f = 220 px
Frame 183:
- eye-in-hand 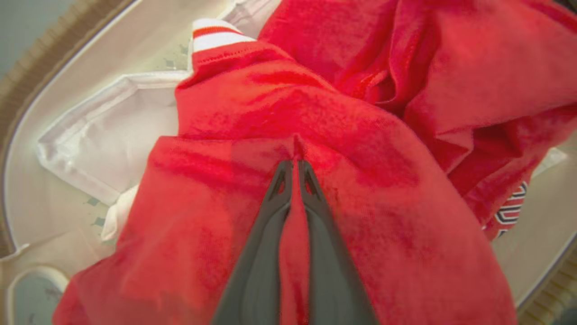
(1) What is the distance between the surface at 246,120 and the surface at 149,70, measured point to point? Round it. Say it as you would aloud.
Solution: six centimetres
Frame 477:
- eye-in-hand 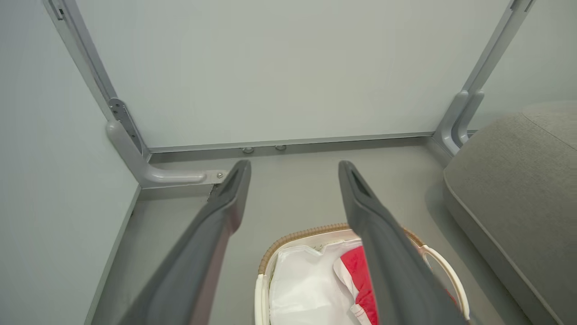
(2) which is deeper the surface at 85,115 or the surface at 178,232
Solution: the surface at 178,232
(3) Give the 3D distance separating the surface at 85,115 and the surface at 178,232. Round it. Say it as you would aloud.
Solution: thirty-one centimetres
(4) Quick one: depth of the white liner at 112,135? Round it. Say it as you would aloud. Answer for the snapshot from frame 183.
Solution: twelve centimetres
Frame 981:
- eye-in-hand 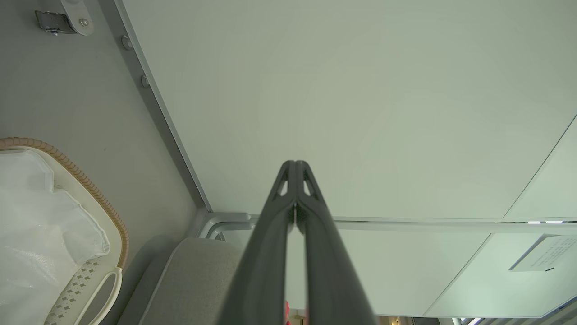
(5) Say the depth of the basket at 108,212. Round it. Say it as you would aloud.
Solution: thirty-seven centimetres
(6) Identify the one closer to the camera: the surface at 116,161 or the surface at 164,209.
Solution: the surface at 116,161
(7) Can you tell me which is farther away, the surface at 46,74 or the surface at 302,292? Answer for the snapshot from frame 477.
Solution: the surface at 302,292
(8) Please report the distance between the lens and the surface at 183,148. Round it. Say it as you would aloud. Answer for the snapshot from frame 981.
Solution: sixty-nine centimetres
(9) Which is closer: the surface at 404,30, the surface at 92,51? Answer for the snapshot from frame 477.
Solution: the surface at 92,51
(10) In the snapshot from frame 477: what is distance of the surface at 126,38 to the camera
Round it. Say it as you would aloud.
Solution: forty-two centimetres
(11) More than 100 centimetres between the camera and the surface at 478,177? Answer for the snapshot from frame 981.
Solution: nope
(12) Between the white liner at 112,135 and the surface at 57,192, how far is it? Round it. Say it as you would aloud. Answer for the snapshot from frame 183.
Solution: four centimetres
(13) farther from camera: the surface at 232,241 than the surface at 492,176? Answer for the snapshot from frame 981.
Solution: yep
